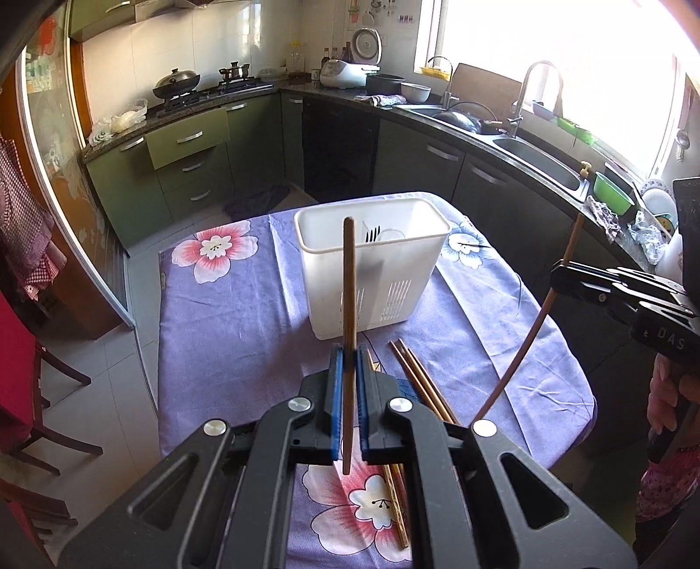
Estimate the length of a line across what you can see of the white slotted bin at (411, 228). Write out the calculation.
True size ≈ 13.5 cm
Opposite edges: (303, 275), (440, 252)
Size in the image = sqrt((440 - 303)^2 + (275 - 252)^2) = 139 px
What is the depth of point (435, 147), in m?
0.805
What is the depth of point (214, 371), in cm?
29.4
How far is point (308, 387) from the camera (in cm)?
9.4
